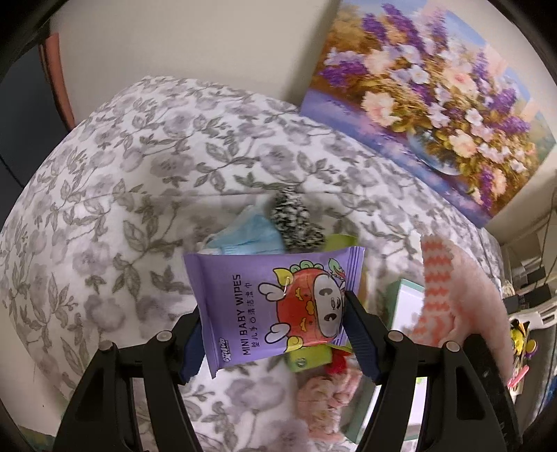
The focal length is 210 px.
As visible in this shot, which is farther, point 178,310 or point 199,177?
point 199,177

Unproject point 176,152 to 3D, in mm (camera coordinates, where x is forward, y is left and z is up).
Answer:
(309, 169, 145)

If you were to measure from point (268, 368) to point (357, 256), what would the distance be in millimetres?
171

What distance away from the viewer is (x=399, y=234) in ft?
1.073

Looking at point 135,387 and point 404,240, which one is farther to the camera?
point 404,240

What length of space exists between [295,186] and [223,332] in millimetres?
266

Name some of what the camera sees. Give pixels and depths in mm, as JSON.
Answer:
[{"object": "floral blanket", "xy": [139, 195], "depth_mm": 249}, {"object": "wipes pack", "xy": [275, 299], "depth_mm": 101}, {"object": "mask", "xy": [244, 235], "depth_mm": 240}]

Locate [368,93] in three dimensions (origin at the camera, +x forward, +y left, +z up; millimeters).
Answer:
(326, -180, 289)

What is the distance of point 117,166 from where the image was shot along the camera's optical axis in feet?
0.905

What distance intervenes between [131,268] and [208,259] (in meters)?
0.192

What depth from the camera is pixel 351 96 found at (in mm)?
345

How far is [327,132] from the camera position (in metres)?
0.401

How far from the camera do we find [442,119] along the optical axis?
0.287 metres

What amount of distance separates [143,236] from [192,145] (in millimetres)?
178

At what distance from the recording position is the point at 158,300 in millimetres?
215

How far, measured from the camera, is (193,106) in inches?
14.54

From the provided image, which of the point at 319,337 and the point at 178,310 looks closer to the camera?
the point at 319,337

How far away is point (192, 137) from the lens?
32.9 cm
